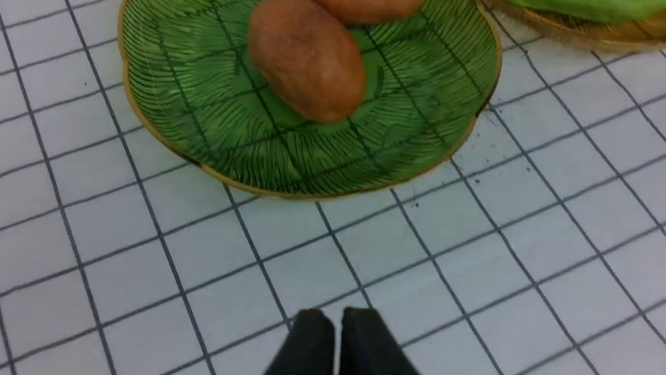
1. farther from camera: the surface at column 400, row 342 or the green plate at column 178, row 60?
green plate at column 178, row 60
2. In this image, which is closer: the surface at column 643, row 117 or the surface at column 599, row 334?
surface at column 599, row 334
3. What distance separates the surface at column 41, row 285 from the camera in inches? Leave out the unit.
15.2
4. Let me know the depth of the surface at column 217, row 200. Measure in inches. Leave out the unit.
16.6
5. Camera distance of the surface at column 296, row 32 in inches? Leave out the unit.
16.0
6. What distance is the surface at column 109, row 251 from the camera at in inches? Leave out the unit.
15.8
